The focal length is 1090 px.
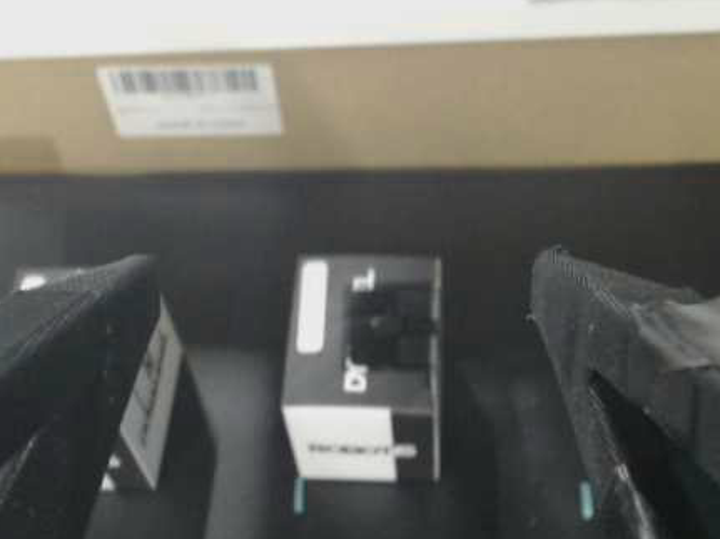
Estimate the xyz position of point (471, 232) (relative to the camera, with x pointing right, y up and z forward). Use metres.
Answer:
(0.045, 0.015, 0.437)

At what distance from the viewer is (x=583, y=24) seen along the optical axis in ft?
1.19

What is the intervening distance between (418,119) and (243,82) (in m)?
0.07

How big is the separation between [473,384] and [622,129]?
4.97 inches

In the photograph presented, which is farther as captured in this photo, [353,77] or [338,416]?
[353,77]

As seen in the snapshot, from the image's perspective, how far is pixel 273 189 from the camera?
458 mm

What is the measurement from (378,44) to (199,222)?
12.0cm

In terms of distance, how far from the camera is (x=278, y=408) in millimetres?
395

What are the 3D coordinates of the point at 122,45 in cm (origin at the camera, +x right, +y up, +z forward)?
(-8.3, 7.9, 37.9)

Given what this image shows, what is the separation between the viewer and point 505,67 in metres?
0.41

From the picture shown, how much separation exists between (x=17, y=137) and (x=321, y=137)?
0.423ft

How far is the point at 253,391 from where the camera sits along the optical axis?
1.310 ft

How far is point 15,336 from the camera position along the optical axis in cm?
10.9

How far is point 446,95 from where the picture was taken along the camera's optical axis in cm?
42.4

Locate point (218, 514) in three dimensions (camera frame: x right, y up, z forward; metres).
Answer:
(-0.048, -0.084, 0.371)

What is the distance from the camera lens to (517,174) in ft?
1.49

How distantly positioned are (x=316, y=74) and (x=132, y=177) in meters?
0.10

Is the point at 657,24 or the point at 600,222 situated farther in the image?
the point at 600,222

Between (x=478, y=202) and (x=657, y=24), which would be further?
(x=478, y=202)

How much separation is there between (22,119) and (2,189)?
1.57 inches

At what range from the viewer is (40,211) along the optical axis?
1.507ft
